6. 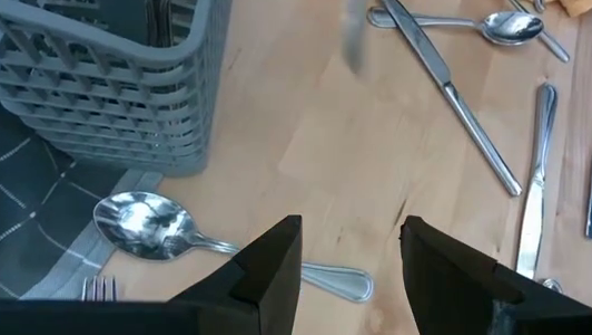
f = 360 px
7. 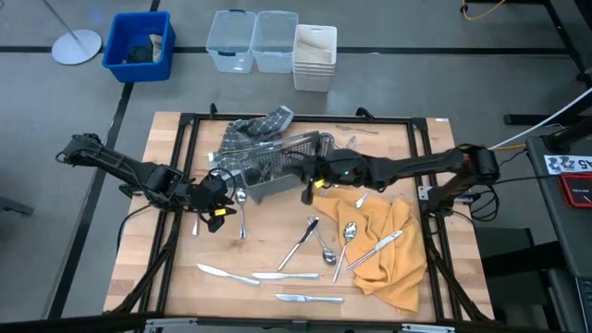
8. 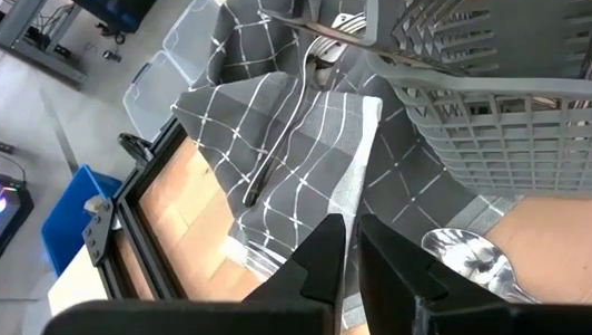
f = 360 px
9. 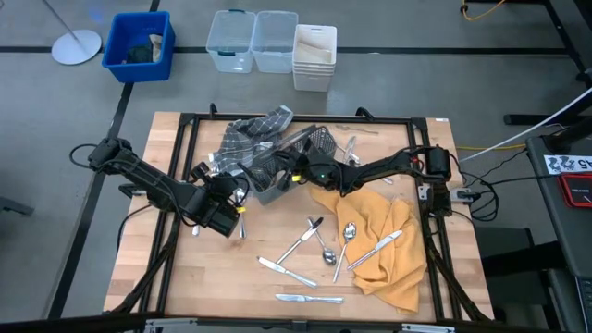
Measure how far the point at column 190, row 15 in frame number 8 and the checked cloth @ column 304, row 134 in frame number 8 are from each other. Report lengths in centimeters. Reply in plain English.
As the crow flies, the point at column 190, row 15 in frame number 8 to the checked cloth @ column 304, row 134 in frame number 8 is 170.6 cm.

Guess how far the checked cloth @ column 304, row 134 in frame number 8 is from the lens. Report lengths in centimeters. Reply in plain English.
The photo places the checked cloth @ column 304, row 134 in frame number 8 at a depth of 30.6 cm.

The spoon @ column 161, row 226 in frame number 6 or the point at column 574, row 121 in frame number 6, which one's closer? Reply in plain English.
For the point at column 574, row 121 in frame number 6 versus the spoon @ column 161, row 226 in frame number 6, closer to the camera is the spoon @ column 161, row 226 in frame number 6.

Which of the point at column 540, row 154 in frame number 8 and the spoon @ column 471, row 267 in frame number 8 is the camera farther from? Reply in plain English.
For the point at column 540, row 154 in frame number 8 versus the spoon @ column 471, row 267 in frame number 8, the deeper object is the spoon @ column 471, row 267 in frame number 8.

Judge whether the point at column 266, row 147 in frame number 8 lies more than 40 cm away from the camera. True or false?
false

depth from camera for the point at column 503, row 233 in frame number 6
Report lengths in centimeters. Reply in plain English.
In camera coordinates, the point at column 503, row 233 in frame number 6 has a depth of 28.6 cm.

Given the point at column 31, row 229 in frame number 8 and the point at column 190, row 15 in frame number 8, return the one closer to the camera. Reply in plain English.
Between the point at column 31, row 229 in frame number 8 and the point at column 190, row 15 in frame number 8, the one more in the foreground is the point at column 190, row 15 in frame number 8.

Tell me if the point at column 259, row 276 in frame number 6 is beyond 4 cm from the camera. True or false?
true

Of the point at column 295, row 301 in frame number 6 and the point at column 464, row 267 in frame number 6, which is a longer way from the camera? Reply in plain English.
Of the point at column 295, row 301 in frame number 6 and the point at column 464, row 267 in frame number 6, the one farther from the camera is the point at column 295, row 301 in frame number 6.

